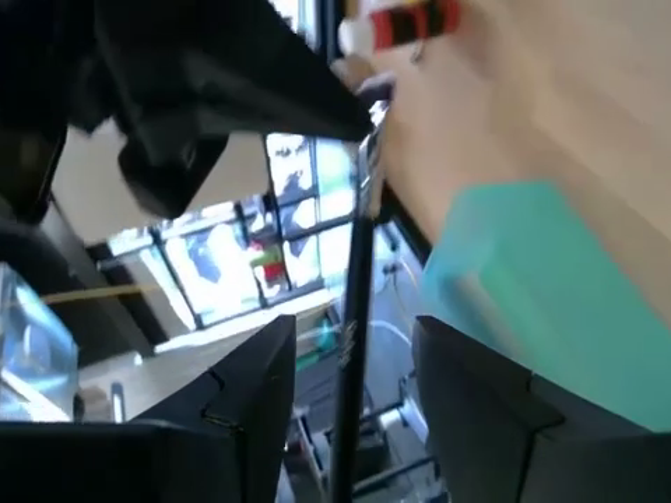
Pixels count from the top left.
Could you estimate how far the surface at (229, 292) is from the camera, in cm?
486.4 cm

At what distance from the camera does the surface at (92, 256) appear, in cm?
402.9 cm

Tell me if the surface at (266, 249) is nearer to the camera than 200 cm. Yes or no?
No

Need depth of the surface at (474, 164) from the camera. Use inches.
17.5 in

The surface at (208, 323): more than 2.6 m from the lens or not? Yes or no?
Yes

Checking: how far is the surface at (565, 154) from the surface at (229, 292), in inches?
186.9 in

